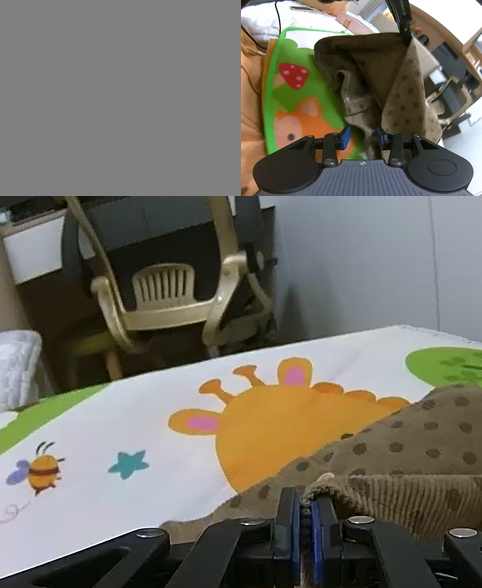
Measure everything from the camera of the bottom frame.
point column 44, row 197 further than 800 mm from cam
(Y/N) Y
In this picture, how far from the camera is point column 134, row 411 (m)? 0.564 m or so.
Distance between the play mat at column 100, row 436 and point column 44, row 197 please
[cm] I get 137.7 cm.
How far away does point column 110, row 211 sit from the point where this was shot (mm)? That's 1339 mm.
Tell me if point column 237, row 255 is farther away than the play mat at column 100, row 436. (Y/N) Y
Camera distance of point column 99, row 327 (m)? 1.694 m or so.
